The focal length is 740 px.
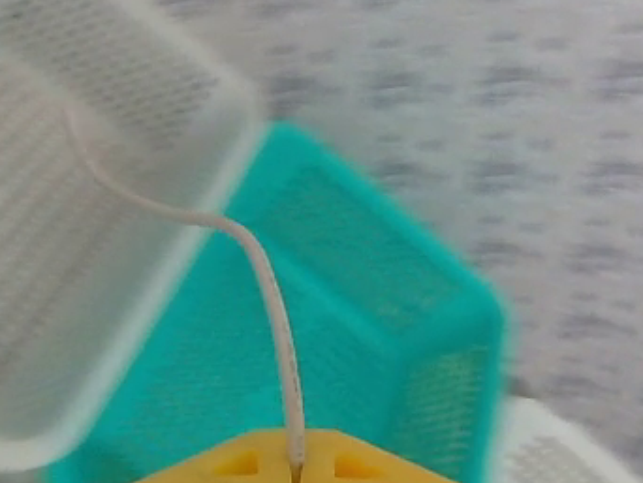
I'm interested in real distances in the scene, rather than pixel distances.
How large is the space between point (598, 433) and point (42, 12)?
0.676m

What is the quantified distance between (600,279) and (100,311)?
43.2 cm

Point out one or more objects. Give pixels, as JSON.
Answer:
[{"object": "whitish-cream cable", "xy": [271, 307]}]

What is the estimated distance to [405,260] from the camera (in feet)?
2.055

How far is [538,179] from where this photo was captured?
610mm

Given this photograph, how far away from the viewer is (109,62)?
0.572 metres

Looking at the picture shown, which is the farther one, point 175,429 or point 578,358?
point 578,358

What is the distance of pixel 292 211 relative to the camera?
0.619 metres

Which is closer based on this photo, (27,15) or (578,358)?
(27,15)

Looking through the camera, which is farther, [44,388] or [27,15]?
[27,15]

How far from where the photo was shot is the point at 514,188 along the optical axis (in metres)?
0.621

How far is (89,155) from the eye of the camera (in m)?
0.570

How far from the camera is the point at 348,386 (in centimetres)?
62.2

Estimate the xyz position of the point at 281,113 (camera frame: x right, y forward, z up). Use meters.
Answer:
(-0.035, 0.633, 0.111)

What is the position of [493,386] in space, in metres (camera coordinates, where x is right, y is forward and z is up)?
(0.129, 0.571, -0.109)

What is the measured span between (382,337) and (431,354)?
46 millimetres

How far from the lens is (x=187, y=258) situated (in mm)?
449

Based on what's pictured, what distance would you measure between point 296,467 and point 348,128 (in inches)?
21.96
